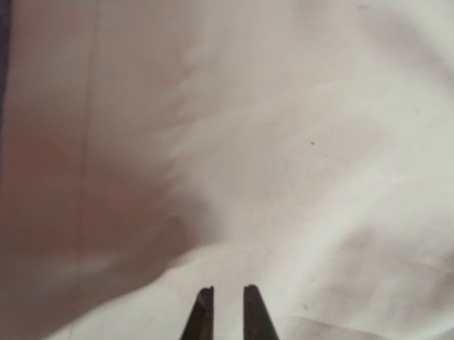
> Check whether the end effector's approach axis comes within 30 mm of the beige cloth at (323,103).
no
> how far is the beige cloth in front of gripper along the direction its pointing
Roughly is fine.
40 mm
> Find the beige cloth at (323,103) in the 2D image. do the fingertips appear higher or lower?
lower
